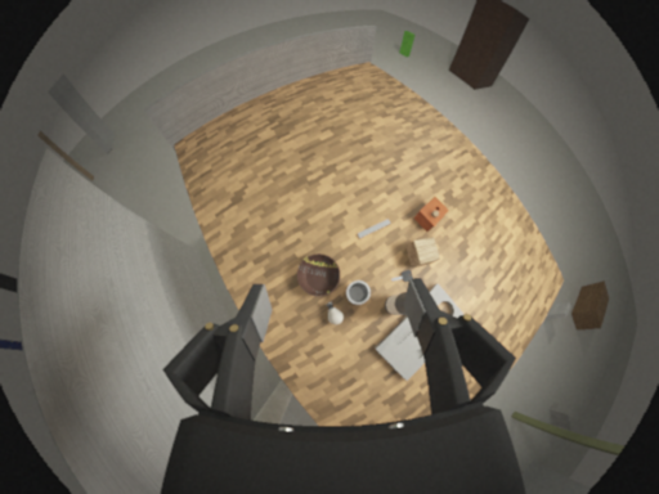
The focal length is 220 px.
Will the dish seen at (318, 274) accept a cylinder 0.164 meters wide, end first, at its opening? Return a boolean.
false
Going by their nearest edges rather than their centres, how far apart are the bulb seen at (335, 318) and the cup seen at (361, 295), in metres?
0.027 meters
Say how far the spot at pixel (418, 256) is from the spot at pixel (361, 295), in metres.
0.144 meters
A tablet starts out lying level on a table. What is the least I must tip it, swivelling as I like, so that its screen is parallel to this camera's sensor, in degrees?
17 deg
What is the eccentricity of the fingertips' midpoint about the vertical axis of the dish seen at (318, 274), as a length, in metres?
0.066 meters
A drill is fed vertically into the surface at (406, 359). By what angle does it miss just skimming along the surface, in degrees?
90 deg
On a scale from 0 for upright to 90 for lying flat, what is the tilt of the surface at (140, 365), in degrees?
0 deg
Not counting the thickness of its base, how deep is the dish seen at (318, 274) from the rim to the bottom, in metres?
0.026 meters
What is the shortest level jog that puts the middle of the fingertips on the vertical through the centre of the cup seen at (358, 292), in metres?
0.059 meters
